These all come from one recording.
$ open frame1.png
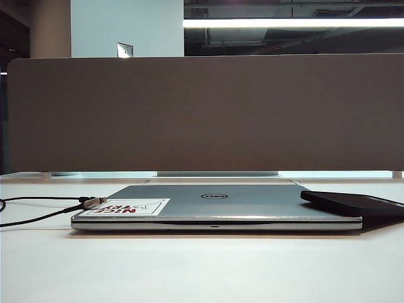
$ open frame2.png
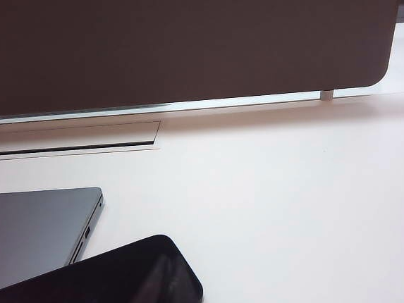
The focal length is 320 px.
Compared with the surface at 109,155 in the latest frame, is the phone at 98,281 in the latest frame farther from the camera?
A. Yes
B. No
B.
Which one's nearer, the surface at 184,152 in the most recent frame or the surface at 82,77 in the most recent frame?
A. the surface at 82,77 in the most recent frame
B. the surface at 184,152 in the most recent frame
B.
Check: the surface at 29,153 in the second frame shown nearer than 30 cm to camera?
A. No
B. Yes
A.
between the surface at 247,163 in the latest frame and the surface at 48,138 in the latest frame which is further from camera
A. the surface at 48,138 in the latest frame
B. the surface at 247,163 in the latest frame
A.
